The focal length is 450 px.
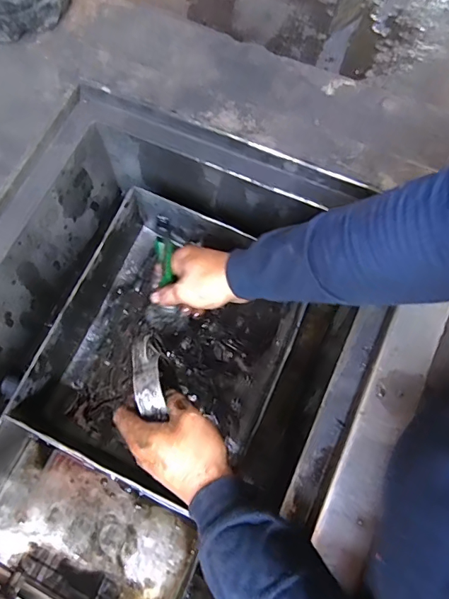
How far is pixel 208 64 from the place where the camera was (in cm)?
55.5

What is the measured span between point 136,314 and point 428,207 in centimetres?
42.1

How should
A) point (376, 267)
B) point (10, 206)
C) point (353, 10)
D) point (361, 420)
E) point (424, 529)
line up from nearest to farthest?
point (424, 529) < point (376, 267) < point (361, 420) < point (10, 206) < point (353, 10)

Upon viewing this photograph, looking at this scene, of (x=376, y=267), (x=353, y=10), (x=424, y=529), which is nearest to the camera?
(x=424, y=529)

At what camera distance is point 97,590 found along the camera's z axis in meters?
0.540

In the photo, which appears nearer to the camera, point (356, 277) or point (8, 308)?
point (356, 277)

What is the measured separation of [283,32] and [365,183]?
1.256 ft

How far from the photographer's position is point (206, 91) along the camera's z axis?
54.0 cm

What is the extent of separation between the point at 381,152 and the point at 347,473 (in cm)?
34.4

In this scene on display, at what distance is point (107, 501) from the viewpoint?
574 mm

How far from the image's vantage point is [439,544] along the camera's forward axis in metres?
0.273

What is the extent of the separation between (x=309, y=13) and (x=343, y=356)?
0.591 metres

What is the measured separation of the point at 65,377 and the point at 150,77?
0.408m

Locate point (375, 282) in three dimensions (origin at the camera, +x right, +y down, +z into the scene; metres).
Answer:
(0.127, -0.014, 0.401)

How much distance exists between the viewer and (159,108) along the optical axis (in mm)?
534

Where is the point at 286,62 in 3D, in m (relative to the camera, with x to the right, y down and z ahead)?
(0.071, -0.283, 0.552)

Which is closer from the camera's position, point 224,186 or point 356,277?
point 356,277

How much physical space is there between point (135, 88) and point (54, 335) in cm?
31.4

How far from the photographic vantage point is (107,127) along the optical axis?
55.9 centimetres

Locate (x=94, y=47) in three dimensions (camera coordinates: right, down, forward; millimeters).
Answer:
(-165, -314, 555)

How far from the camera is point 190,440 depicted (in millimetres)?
416

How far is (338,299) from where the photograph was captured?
1.453 ft
